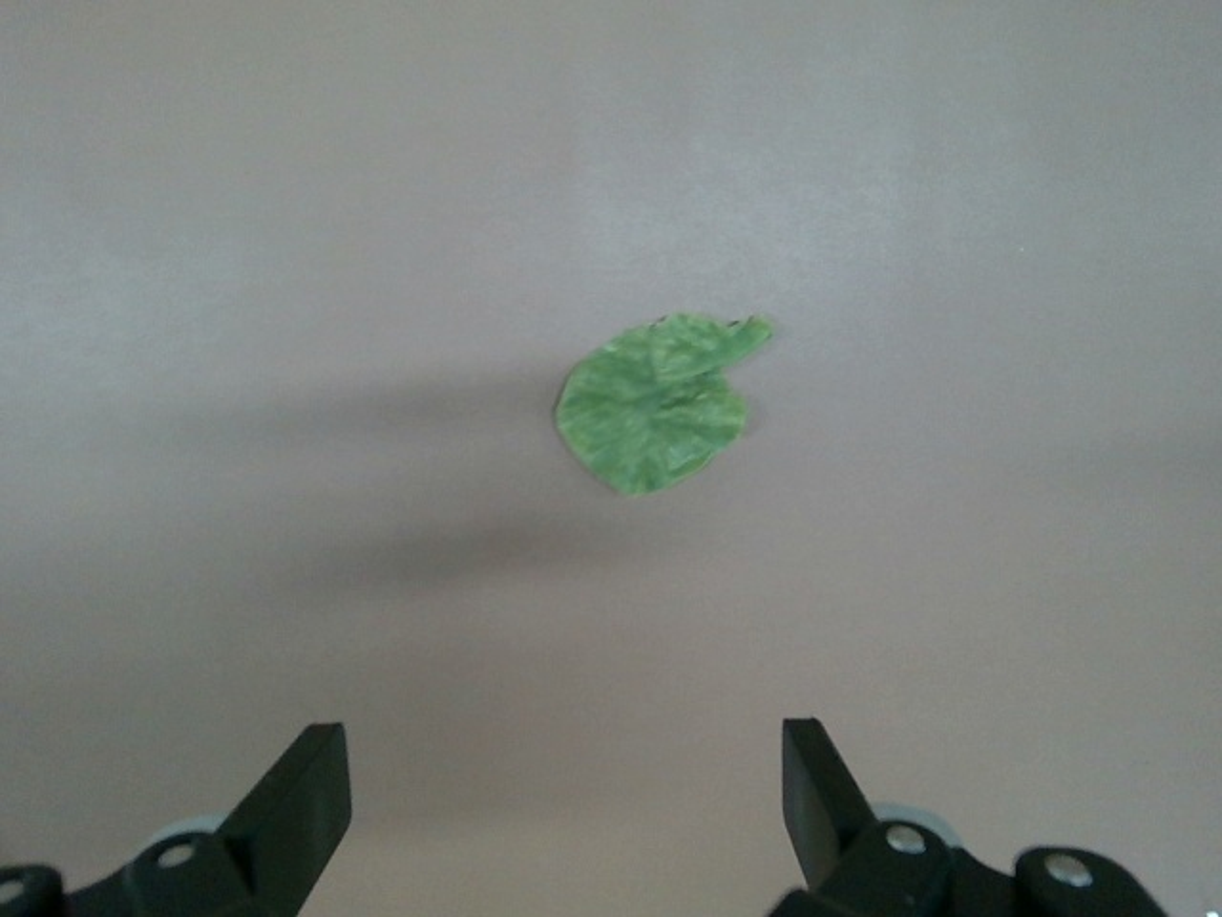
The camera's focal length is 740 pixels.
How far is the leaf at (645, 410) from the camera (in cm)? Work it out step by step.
True size: about 14.8 cm
Opposite edges: (577, 456), (770, 328)
Apparent size = sqrt((770 - 577)^2 + (456 - 328)^2) = 232 px
Depth = focal length * true size / apparent size = 740 * 14.8 / 232 = 47.2 cm
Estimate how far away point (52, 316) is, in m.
0.472
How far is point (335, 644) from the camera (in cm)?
51.4
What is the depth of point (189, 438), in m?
0.487
